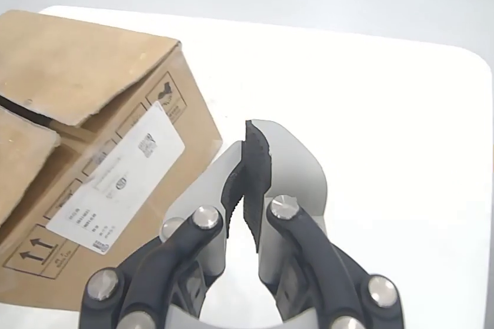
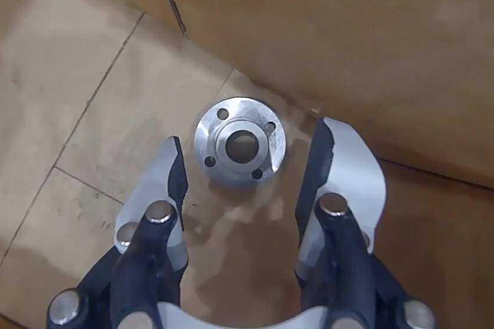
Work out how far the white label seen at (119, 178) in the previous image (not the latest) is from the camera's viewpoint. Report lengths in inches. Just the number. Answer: 9.5
